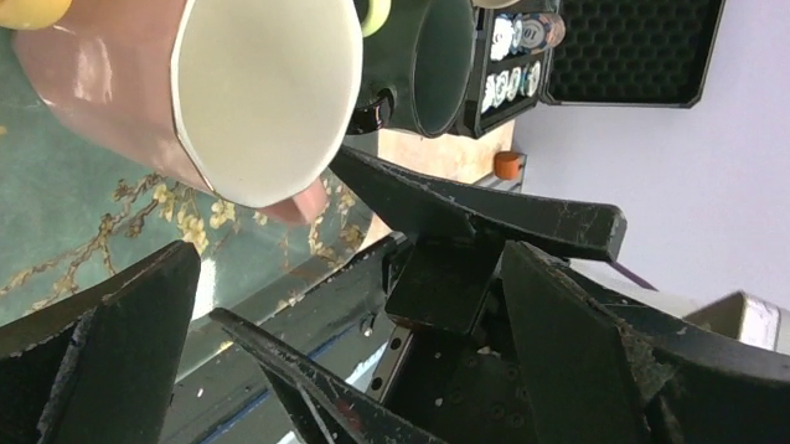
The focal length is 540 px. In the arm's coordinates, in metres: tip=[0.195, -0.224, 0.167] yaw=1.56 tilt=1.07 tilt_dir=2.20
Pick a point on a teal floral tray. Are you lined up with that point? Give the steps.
Teal floral tray: pixel (5, 213)
Spot straight below the gripper: (64, 168)
Gap right in the picture ~ -0.025 m
Gap up in the picture ~ -0.013 m
Picture right, in the arm's axes = (cos(yaw), sin(yaw)) = (cos(1.56), sin(1.56)) = (0.011, 1.000)
Picture up, in the arm's axes = (-sin(yaw), cos(yaw)) = (-1.000, 0.011)
Move = gap right * picture right + gap up * picture up = -0.025 * (0.011, 1.000) + (-0.013) * (-1.000, 0.011) = (0.013, -0.025) m
New position = tip + move = (0.195, -0.224) + (0.013, -0.025) = (0.208, -0.249) m
Distance to move = sqrt(0.013**2 + (-0.025)**2) = 0.028 m
Lined up (within 0.02 m)? 0.028 >= 0.02, so no
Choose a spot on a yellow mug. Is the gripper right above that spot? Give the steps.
Yellow mug: pixel (20, 3)
Spot straight below the gripper: (64, 168)
Gap right in the picture ~ -0.049 m
Gap up in the picture ~ 0.065 m
Picture right, in the arm's axes = (cos(yaw), sin(yaw)) = (cos(1.56), sin(1.56)) = (0.011, 1.000)
Picture up, in the arm's axes = (-sin(yaw), cos(yaw)) = (-1.000, 0.011)
Move = gap right * picture right + gap up * picture up = -0.049 * (0.011, 1.000) + 0.065 * (-1.000, 0.011) = (-0.066, -0.048) m
New position = tip + move = (0.195, -0.224) + (-0.066, -0.048) = (0.129, -0.272) m
Distance to move = sqrt((-0.066)**2 + (-0.048)**2) = 0.082 m
Lined up (within 0.02 m)? 0.082 >= 0.02, so no
